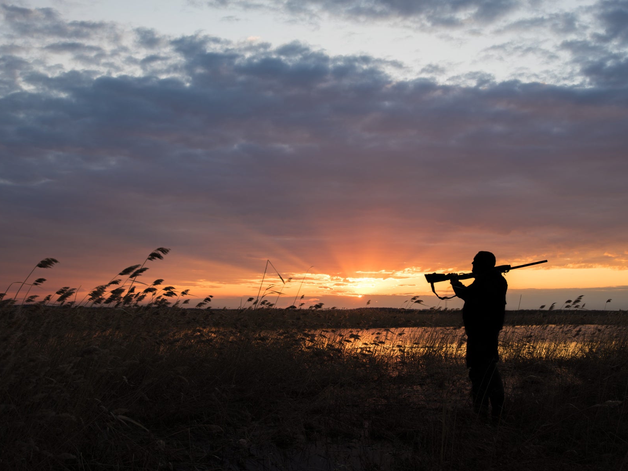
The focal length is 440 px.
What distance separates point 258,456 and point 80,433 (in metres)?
1.78

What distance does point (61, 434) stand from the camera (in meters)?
4.26

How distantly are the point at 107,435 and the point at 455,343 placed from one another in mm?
9362

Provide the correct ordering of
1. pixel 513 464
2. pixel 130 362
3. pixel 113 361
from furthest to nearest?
pixel 113 361 → pixel 130 362 → pixel 513 464

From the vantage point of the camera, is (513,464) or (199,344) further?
(199,344)

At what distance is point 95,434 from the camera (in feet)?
15.2

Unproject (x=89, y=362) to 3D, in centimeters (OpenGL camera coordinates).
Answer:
(-276, -157, -550)

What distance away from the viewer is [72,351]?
216 inches

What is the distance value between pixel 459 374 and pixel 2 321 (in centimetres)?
751

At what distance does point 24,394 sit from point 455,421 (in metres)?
4.62

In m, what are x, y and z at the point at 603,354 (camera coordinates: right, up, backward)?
(6.43, -2.65, -9.48)

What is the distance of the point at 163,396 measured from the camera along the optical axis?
19.8 ft

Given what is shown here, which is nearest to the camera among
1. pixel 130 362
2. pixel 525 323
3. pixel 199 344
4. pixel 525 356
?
pixel 130 362

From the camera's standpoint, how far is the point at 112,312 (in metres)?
7.08

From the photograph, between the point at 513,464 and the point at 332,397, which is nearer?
the point at 513,464

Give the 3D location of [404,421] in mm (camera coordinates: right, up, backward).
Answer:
(1156, -2362, -5516)

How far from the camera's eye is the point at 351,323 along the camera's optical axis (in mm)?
12554

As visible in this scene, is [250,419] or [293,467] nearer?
[293,467]

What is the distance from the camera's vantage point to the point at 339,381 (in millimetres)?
7269

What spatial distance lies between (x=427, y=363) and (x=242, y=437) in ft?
16.4

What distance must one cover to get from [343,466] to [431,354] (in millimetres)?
5943

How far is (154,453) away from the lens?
14.4 ft

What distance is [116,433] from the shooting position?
4.62 meters
